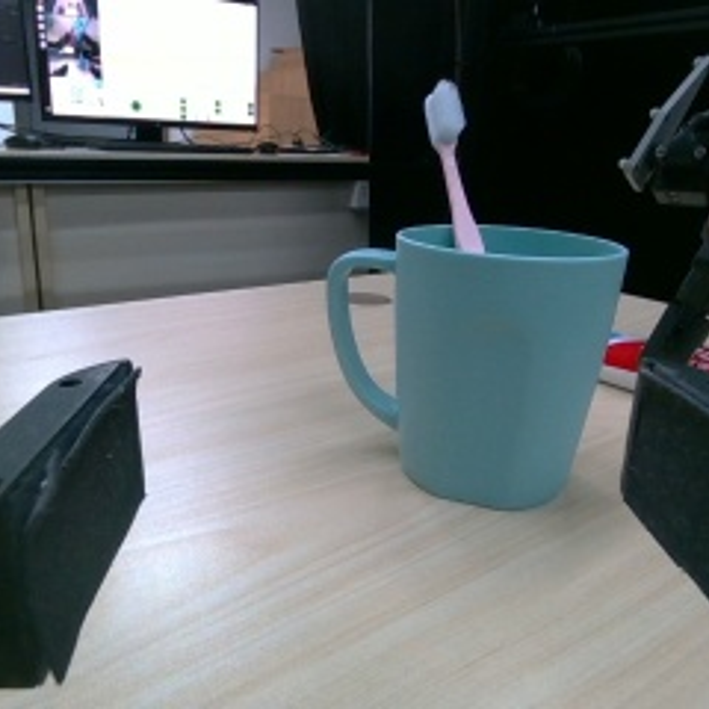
- Is the teal cup at 497,367 closer to the image's left edge than to its right edge?
a: no
b: yes
- a
- To drag the teal cup at 497,367 away from the centre of the photo, which way should it be pulled, left or right?
a: right
b: left
- a
